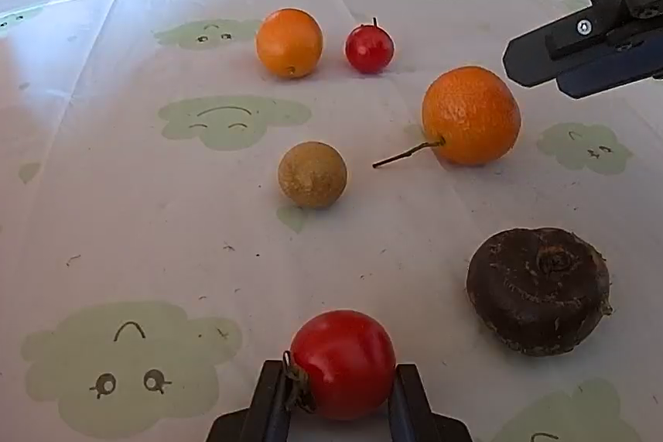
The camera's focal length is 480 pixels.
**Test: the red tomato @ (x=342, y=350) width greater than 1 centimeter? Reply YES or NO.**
YES

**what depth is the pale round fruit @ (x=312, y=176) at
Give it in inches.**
6.3 inches

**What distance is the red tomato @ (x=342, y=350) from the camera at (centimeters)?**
11.0 centimeters

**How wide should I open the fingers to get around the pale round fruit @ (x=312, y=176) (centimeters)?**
2.4 centimeters

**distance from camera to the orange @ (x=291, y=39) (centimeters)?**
21.8 centimeters

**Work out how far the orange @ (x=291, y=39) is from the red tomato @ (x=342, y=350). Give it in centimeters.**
16.8 centimeters

